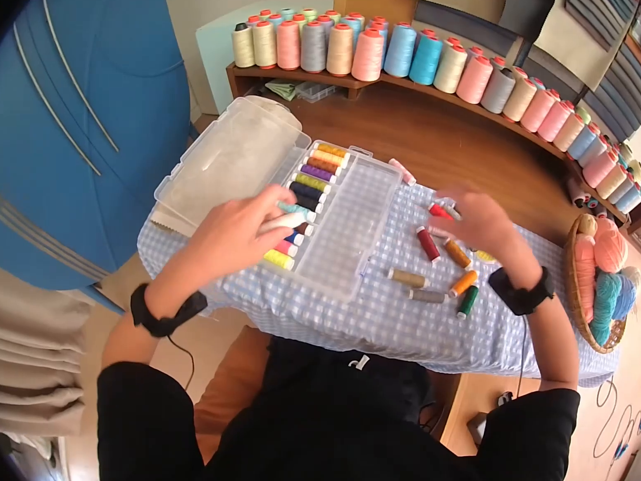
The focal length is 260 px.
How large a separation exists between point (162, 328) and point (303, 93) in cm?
55.9

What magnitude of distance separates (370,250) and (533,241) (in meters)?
0.367

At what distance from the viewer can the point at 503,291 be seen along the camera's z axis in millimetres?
260

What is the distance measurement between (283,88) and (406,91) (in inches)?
13.34

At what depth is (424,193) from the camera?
0.422 meters

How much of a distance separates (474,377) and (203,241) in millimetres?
623

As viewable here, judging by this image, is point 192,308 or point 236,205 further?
point 192,308

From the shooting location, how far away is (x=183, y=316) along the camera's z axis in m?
0.258

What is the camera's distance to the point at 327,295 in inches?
13.78

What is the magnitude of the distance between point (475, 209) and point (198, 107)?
2.138 meters

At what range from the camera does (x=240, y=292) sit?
35.5 centimetres

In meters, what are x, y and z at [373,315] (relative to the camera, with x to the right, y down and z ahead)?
(0.073, 0.105, 0.337)

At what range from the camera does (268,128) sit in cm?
40.3

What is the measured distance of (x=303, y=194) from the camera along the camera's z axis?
0.360 meters

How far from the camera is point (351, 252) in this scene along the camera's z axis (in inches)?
14.63

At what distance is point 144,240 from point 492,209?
0.543m

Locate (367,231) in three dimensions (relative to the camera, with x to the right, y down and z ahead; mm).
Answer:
(73, -13, 391)

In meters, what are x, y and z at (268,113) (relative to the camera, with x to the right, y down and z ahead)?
(-0.097, -0.227, 0.412)

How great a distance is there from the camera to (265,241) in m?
0.254
